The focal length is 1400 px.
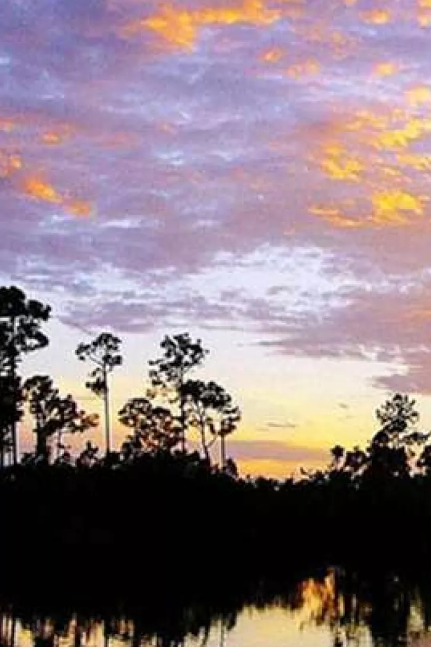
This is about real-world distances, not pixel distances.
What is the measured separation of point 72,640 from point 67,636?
0.78m

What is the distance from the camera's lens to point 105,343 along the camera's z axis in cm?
6963

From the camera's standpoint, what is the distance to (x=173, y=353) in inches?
2911

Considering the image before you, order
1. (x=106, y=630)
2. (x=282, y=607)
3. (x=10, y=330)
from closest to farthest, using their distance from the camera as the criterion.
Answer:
(x=106, y=630), (x=282, y=607), (x=10, y=330)

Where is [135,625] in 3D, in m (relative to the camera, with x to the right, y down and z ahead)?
(-2.06, 7.80, 36.39)

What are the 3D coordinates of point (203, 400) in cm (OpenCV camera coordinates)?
(-67, 416, 7546)

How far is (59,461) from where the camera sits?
224 ft

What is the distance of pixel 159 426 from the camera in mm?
76313

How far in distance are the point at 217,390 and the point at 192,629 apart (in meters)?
39.6

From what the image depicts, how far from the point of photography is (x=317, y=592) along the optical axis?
160ft

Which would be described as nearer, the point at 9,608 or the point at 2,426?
the point at 9,608

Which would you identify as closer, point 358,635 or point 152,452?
point 358,635

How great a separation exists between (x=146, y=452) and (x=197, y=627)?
1174 inches

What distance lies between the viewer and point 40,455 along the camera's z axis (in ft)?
238

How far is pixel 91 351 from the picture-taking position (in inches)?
2764

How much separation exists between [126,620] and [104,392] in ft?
113

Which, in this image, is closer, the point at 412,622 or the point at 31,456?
the point at 412,622

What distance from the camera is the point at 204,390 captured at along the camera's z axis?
75191 millimetres

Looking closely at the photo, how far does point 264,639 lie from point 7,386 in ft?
98.4

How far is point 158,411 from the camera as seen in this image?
249 ft

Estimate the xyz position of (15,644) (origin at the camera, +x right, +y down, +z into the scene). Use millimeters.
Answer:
(-4654, 7481, 32789)

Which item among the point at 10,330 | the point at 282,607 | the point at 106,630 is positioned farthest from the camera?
the point at 10,330

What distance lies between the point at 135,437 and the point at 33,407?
6.03 meters
